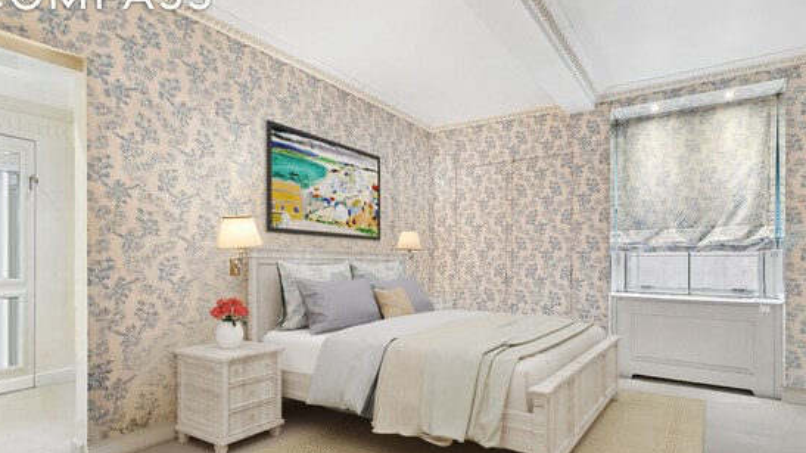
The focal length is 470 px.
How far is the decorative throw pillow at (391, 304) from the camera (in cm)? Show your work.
Edges: (374, 288), (415, 312)
Real size: about 37.5 cm
Size in pixels = sqrt((415 - 374)^2 + (312 - 288)^2) = 48 px
Depth = focal length * real size / size in pixels = 470 * 37.5 / 48 = 367.2 cm
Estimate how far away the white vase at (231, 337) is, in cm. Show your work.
Edges: (215, 335), (244, 335)
Real size: about 18.1 cm
Size in pixels = 244 - 215 = 29 px
Depth = focal length * real size / size in pixels = 470 * 18.1 / 29 = 293.3 cm
